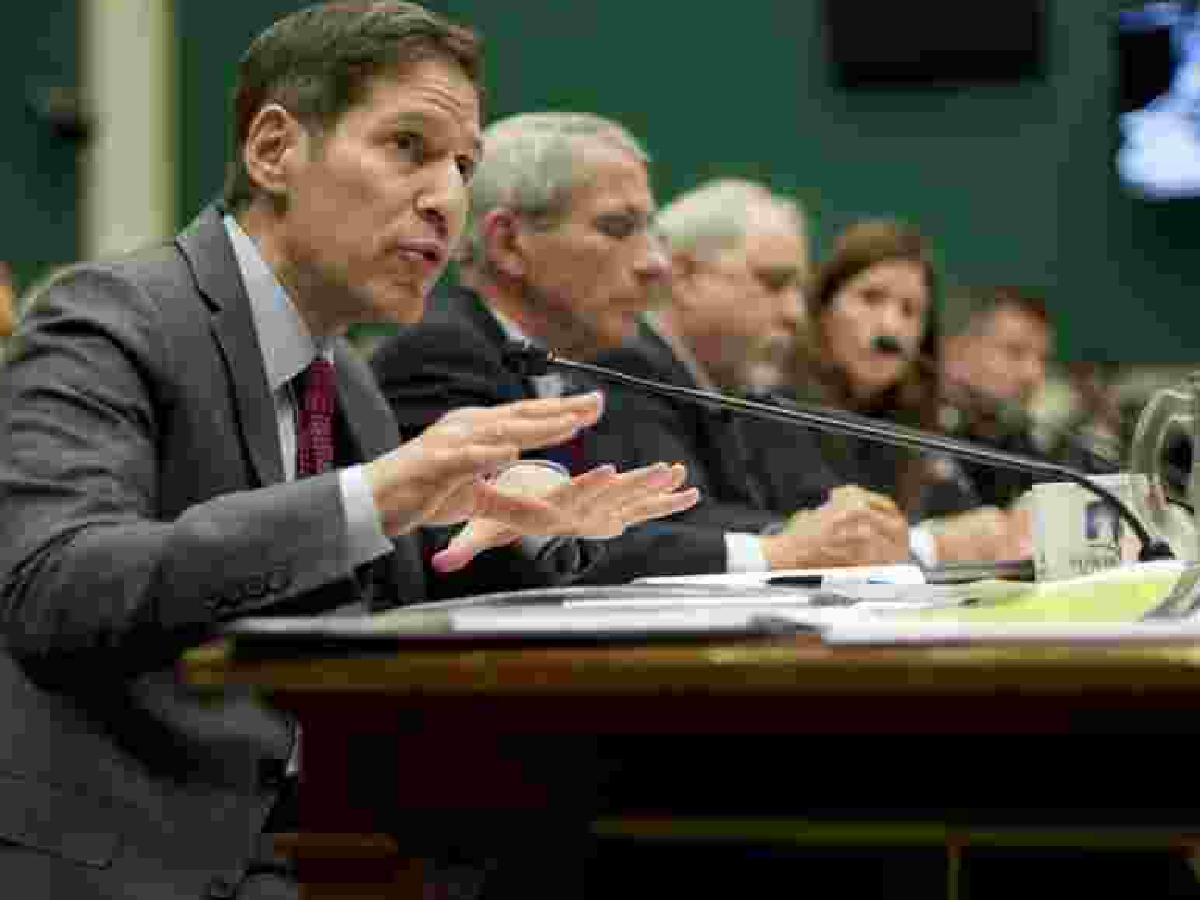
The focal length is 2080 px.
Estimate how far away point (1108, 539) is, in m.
2.096
